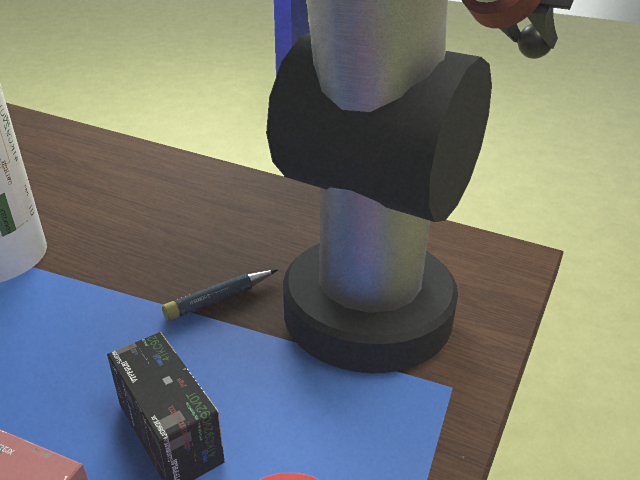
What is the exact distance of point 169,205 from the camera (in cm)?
60.4

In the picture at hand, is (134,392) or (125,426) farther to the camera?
(125,426)

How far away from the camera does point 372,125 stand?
329mm

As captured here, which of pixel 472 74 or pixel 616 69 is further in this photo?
pixel 616 69

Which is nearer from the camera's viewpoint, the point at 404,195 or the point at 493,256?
the point at 404,195

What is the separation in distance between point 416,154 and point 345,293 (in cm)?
12.8

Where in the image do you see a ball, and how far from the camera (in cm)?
[532, 43], 67.8 cm

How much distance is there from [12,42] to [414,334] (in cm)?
383.0

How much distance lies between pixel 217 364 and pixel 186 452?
0.096 metres

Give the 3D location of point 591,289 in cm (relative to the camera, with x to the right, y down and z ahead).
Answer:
(73.9, 13.5, 163.9)

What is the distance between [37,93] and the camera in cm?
283.2

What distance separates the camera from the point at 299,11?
7.038 ft

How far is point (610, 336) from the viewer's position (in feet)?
4.868

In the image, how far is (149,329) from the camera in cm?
45.0

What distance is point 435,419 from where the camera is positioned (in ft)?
1.257

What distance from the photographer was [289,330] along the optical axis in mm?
441

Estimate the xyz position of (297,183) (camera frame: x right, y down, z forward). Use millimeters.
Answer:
(-24, -60, 645)

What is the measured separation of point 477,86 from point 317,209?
0.902 ft
